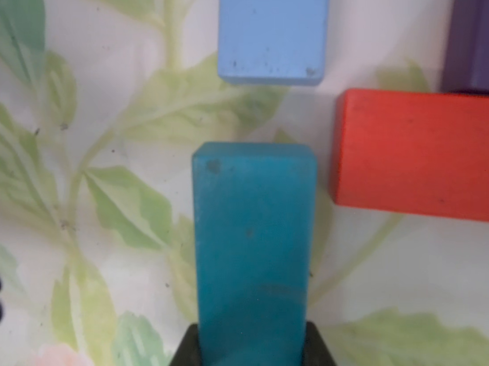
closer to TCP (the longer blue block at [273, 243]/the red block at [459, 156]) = longer blue block
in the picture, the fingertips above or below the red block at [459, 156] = below
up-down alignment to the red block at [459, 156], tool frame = 2.2 inches up
